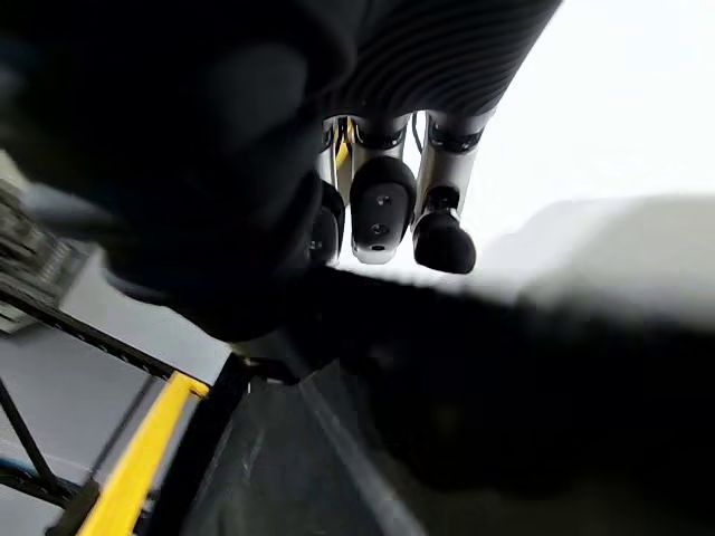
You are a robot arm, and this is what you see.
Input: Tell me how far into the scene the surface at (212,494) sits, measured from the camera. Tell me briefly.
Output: Around 3.2 inches.
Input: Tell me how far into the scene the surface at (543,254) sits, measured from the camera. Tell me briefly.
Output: Around 3.5 inches.
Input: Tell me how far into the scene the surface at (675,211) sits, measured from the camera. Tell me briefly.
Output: Around 3.0 inches.
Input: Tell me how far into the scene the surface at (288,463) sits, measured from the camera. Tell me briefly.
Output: Around 3.0 inches.
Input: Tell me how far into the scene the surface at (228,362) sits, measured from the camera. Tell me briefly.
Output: Around 3.7 inches.
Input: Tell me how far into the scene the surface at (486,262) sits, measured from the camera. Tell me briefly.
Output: Around 4.1 inches.
